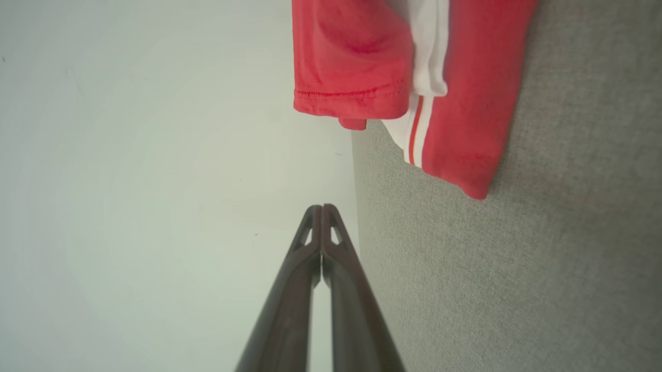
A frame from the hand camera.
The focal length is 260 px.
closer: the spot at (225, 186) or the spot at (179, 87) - the spot at (179, 87)
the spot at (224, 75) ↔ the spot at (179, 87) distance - 0.082 m
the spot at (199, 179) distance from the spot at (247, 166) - 0.098 m
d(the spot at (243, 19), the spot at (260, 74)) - 0.090 m
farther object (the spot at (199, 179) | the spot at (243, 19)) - the spot at (199, 179)
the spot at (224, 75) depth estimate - 0.455 m
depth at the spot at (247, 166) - 0.517 m
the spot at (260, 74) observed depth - 0.466 m
